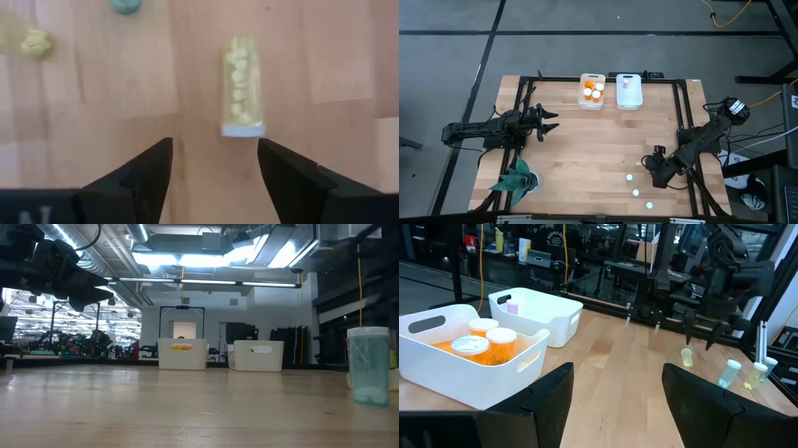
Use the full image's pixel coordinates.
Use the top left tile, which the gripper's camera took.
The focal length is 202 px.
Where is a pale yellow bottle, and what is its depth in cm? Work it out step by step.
Position in the image: (242, 87)
Endpoints: (243, 37), (243, 137)
Size in the image = 137 - 37 = 100 px
True size ≈ 7.1 cm
Depth = focal length × true size / size in the image = 202 × 7.1 / 100 = 14.3 cm
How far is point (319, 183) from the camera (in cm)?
6.2
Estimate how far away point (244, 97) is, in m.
0.14
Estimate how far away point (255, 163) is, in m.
0.14
